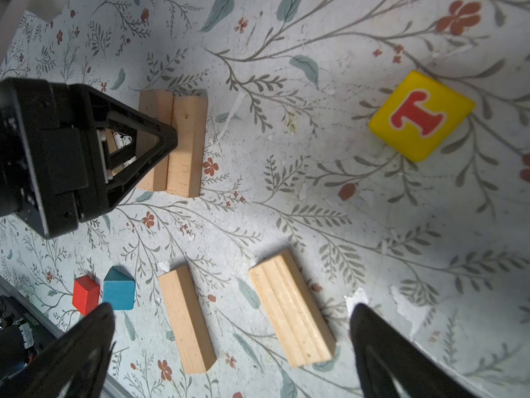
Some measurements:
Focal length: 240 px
Gripper direction (vertical, image) to get closer to the plain plank at column 187, row 318: down.
the location of the yellow lettered cube at column 420, row 116 relative to the grooved plank at column 291, row 311, in camera left/right, up/down, forward/back: 2 inches to the right, 4 inches up and 2 inches back
The grooved plank at column 291, row 311, when compared with the teal house block at column 119, row 291 in the photo, sits on the right.
The red cube at column 85, row 294 is placed, relative to the grooved plank at column 291, row 311, to the left in this shot.
The correct sideways move for the gripper to avoid the plain plank at column 187, row 318 is to the right.
